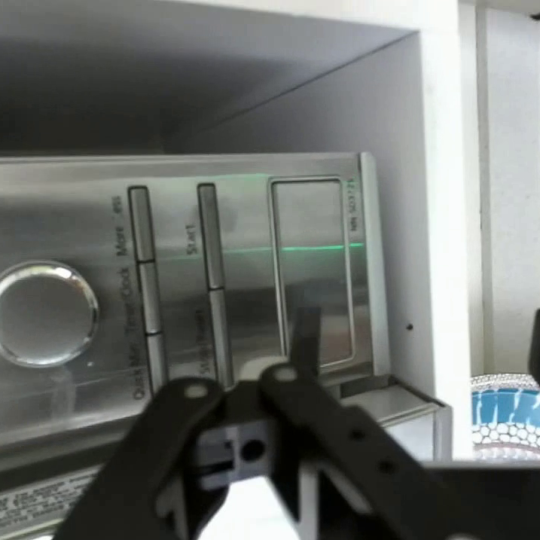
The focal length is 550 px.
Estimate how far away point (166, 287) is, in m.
0.175
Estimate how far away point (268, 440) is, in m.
0.117
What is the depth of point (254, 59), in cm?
22.2
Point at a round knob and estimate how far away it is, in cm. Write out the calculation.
Pixel: (40, 303)
Endpoints: (39, 260), (39, 367)
Size in pixels = 367 − 260 = 107 px
True size ≈ 2.9 cm
Depth = focal length × true size / size in pixels = 550 × 2.9 / 107 = 14.9 cm
